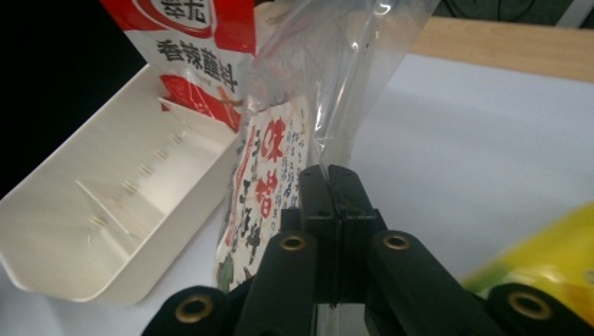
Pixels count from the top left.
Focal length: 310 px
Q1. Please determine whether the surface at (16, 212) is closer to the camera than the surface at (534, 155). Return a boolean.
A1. false

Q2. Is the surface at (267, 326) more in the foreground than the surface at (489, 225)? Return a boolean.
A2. true

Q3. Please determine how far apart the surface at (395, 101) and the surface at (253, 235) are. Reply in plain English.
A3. Approximately 0.213 m.

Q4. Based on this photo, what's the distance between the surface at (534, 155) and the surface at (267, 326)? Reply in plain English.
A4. Estimated: 0.269 m.

